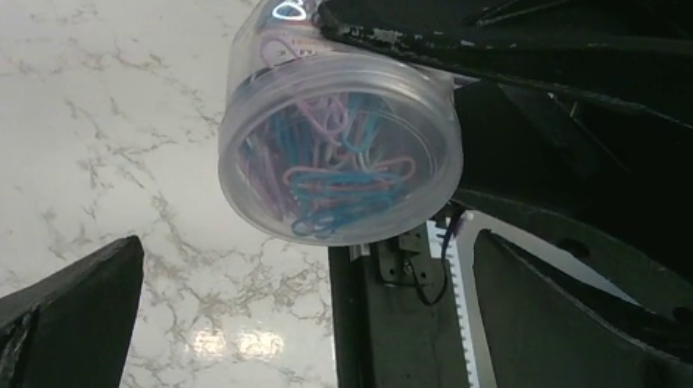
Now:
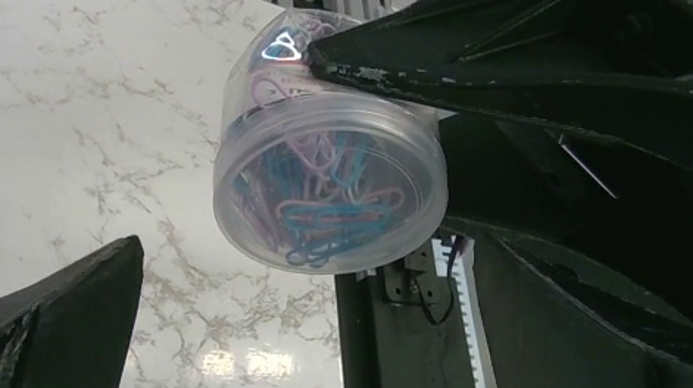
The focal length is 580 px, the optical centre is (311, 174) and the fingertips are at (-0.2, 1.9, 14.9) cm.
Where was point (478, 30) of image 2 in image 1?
out of view
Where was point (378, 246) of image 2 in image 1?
[386, 218]
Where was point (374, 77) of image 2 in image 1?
[388, 39]
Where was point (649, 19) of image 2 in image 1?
out of view
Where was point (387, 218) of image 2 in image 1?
[398, 188]
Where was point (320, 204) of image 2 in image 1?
[329, 171]
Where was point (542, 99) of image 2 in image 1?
[565, 64]
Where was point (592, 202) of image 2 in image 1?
[606, 175]
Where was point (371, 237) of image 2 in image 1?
[380, 208]
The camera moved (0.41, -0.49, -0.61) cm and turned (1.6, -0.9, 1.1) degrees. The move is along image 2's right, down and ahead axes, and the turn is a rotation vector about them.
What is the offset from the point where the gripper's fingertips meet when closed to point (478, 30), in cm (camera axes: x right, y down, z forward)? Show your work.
In image 1: out of view, so can't triangulate
Estimated depth ~ 15.5 cm
Right of the camera = (x - centre x) * depth / focal length = (478 - 311) * 15.5 / 580 = 4.5 cm
Down from the camera = (y - centre y) * depth / focal length = (30 - 174) * 15.5 / 580 = -3.8 cm
Offset = (right, down, depth) - fingertips = (4.5, -3.8, 15.5) - (-0.2, 1.9, 14.9) = (4.7, -5.7, 0.6) cm
Between the fingers? no
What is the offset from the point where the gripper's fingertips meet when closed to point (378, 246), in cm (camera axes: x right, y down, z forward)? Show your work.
In image 1: (386, 218)
Lens distortion: small
With the camera's turn undone = (386, 218) rotated by (-1.6, 0.9, -1.1) degrees = (396, 233)
Parallax in x = 396 - 378 = 18 px
Pixels from centre = 396 - 311 = 85 px
Depth = (focal length * move right - pixels from centre * move ahead) / parallax = (580 * 0.41 - 85 * (-0.61)) / 18 = (237.8 - (-51.85)) / 18 = 289.65 / 18 = 16.1 cm
Right of the camera = (x - centre x) * depth / focal length = (378 - 311) * 16.1 / 580 = 1.9 cm
Down from the camera = (y - centre y) * depth / focal length = (246 - 174) * 16.1 / 580 = 2.0 cm
Offset = (right, down, depth) - fingertips = (1.9, 2.0, 16.1) - (-0.2, 1.9, 14.9) = (2.1, 0.1, 1.2) cm
Between the fingers? maybe
